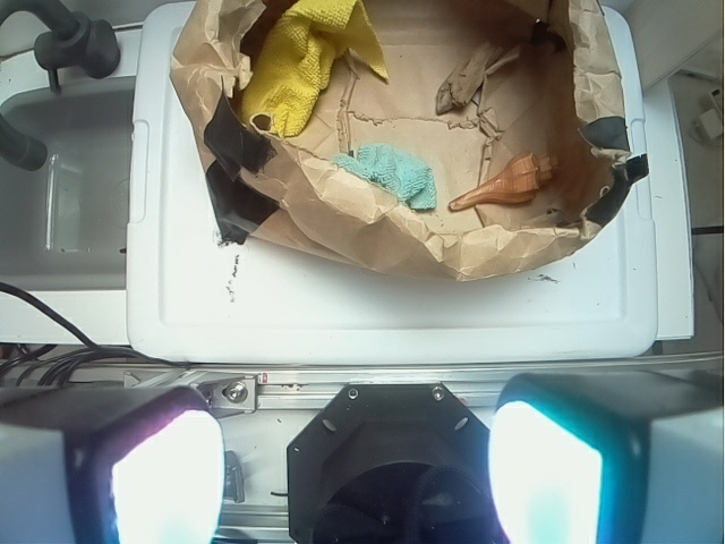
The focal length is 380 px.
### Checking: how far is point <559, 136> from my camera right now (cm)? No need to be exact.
28 cm.

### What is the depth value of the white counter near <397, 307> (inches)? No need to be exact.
11 in.

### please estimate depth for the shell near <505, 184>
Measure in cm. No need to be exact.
27 cm.

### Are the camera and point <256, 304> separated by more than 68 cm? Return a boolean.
False

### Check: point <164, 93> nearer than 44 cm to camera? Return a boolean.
True

